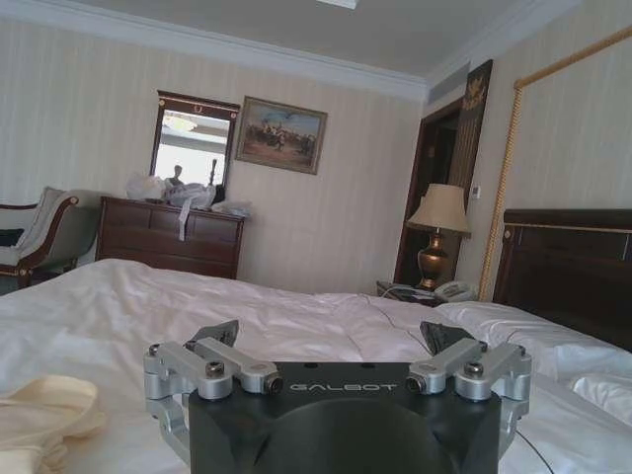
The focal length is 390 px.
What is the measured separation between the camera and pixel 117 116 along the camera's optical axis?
358.6cm

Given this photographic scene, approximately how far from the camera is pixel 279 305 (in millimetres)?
1575

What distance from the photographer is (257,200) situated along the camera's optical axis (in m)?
3.81

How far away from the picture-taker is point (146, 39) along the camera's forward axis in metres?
3.56

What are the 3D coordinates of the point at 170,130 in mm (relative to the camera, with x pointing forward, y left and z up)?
(3607, 1320, 1016)

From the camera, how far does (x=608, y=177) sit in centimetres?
165.6

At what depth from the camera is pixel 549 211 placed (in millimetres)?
1889

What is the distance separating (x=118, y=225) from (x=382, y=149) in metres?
2.56

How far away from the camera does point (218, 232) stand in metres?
3.29

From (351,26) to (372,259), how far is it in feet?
7.04

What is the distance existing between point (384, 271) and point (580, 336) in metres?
2.55

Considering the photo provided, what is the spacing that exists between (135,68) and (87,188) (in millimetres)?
1205

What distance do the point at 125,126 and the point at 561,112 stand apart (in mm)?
3462

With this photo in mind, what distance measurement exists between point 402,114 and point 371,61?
1.958 ft

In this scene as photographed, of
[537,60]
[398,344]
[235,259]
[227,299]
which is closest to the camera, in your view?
[398,344]

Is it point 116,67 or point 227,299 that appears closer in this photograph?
point 227,299

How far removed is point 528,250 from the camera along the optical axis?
2008 mm

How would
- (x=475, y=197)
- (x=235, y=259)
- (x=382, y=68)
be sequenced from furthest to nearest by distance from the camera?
1. (x=382, y=68)
2. (x=235, y=259)
3. (x=475, y=197)

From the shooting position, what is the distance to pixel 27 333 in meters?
0.85

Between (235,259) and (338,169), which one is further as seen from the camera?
(338,169)

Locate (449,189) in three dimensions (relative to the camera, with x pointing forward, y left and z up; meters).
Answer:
(2.561, -0.918, 0.333)

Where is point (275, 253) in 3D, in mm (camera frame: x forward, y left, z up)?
(3875, 363, -139)

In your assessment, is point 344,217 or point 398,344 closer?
point 398,344
